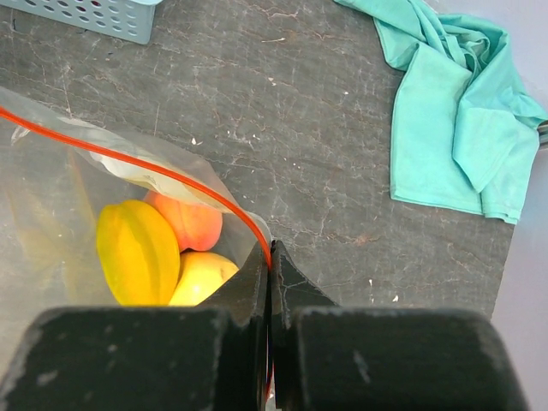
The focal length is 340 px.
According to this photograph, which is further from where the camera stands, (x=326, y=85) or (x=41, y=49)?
(x=326, y=85)

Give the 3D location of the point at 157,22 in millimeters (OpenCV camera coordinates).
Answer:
(-132, -208, 374)

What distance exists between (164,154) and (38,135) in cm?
11.8

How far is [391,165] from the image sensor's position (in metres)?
0.467

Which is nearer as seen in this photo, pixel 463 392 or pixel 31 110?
pixel 463 392

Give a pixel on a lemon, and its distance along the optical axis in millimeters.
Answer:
(202, 276), 275 millimeters

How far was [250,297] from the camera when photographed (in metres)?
0.085

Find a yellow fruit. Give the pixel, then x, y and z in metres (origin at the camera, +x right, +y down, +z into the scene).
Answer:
[137,250], at (-0.100, 0.032, 0.245)

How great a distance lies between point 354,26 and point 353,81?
0.275 ft

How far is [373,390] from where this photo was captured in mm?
30

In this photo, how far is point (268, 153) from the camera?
407 mm

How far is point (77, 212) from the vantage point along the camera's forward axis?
1.075ft

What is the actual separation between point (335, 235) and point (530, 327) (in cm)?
34.1

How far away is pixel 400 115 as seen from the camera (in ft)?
1.557

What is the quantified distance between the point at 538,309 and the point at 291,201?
1.364ft

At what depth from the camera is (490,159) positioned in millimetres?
524

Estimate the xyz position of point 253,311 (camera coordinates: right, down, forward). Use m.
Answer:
(-0.005, 0.023, 0.074)

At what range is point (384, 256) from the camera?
453 millimetres
